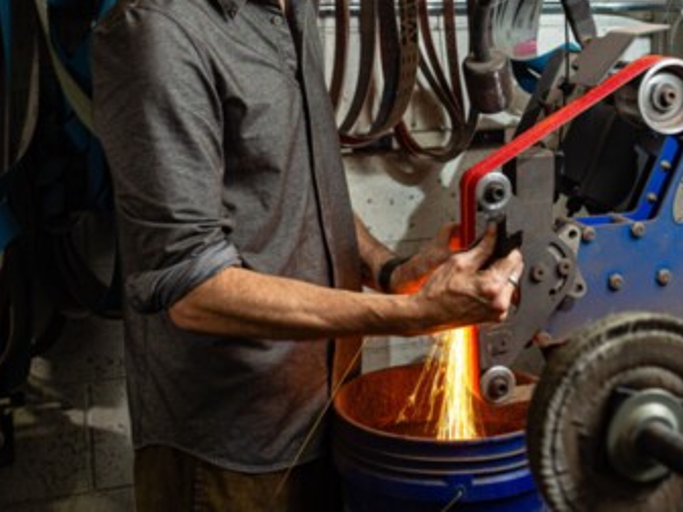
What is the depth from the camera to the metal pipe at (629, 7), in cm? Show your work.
Edge pixels: (592, 9), (667, 5)
Physical size across the line of sight ≈ 16.4 cm
Size in the image = √((667 − 592)² + (9 − 5)²) = 75 px
Focal length ≈ 1010 px
Depth = focal length × physical size / size in the image = 1010 × 16.4 / 75 = 220.9 cm
